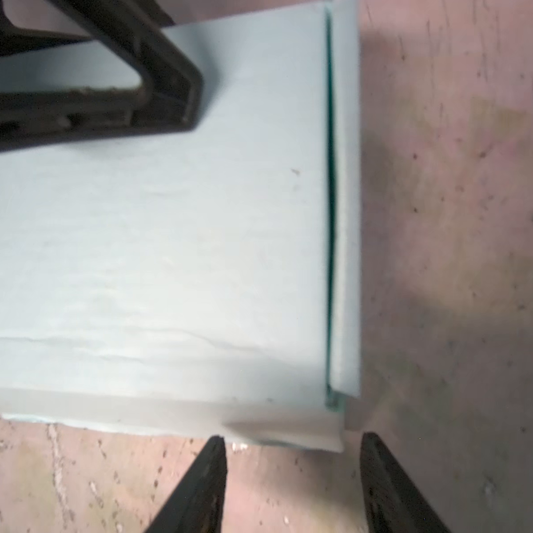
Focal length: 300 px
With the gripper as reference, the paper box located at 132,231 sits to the left.
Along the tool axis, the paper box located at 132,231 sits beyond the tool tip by 2.4 centimetres.
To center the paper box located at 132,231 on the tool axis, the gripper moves 4.5 centimetres left and 5.9 centimetres up.
